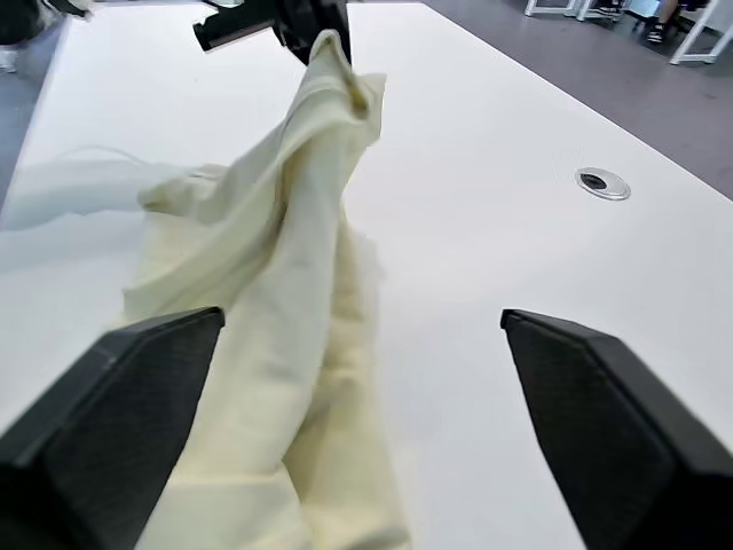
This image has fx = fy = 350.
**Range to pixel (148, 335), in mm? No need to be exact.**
70

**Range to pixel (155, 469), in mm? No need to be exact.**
70

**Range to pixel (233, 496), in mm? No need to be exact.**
164

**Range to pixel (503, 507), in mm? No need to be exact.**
175

